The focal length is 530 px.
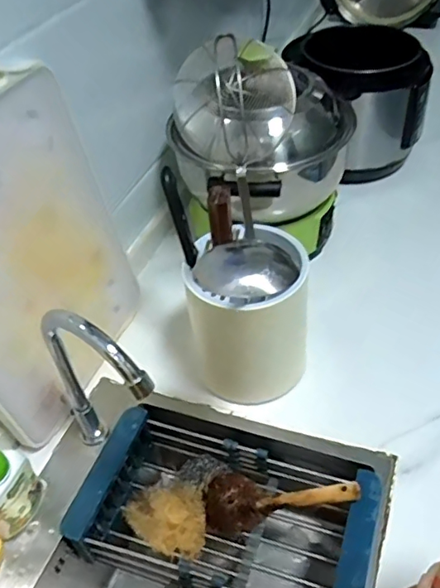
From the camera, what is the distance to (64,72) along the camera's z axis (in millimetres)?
940

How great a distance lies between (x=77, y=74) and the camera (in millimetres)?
947

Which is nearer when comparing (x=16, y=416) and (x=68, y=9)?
(x=16, y=416)

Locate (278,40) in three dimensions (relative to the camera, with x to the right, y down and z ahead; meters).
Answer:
(0.199, -0.843, 1.807)

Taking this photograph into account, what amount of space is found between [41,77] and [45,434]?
462 millimetres

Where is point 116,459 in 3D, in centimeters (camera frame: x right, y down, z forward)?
(-14.4, 23.1, 74.0)

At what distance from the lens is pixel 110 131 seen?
1.004 meters

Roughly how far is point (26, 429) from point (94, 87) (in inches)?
23.30

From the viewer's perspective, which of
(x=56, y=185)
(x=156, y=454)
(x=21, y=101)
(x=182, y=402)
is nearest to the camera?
(x=21, y=101)

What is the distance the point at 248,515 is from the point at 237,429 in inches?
4.57

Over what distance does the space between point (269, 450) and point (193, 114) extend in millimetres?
458

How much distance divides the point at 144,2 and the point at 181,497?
76.6 centimetres

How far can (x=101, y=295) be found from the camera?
2.707 ft

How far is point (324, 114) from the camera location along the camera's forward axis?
0.903m

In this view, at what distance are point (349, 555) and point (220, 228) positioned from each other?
405mm

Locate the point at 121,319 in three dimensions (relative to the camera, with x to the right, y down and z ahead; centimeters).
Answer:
(-15.8, 4.3, 87.5)

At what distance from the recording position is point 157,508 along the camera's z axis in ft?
2.343

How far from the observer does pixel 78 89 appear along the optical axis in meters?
0.958

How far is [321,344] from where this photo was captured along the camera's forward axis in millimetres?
944

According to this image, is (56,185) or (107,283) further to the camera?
(107,283)

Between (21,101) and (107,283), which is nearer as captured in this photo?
(21,101)

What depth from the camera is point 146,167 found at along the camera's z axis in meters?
1.058

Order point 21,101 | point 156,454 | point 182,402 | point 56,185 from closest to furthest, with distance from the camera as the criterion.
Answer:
point 21,101
point 56,185
point 182,402
point 156,454
